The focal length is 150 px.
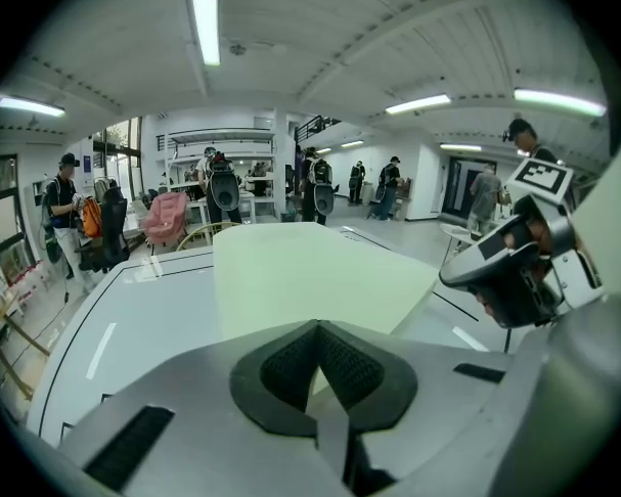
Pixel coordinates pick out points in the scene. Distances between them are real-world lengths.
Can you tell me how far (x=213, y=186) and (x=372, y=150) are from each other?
16.808ft

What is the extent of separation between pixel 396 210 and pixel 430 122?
265.1cm

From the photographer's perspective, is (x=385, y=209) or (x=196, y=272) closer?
(x=196, y=272)

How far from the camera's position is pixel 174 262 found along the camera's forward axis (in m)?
0.306

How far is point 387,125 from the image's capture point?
3428mm

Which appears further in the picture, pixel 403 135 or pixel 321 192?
pixel 403 135

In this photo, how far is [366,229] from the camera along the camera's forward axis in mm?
3232

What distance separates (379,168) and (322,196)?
3.641 metres

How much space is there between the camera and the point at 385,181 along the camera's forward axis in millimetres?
3785

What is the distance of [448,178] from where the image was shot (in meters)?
4.527

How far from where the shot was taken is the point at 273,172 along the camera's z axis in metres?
2.904

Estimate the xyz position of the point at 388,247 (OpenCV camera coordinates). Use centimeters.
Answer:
(21.8, -0.1, 40.5)

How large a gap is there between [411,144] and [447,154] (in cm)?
235.6

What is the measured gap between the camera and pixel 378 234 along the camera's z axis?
2.978m

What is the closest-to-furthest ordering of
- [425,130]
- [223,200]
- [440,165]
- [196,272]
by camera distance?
[196,272]
[223,200]
[425,130]
[440,165]

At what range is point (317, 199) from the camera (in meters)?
2.183

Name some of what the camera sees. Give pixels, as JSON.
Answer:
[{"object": "pale cover", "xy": [302, 284]}]

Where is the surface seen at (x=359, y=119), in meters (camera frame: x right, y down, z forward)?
(1.248, -3.355, 3.177)
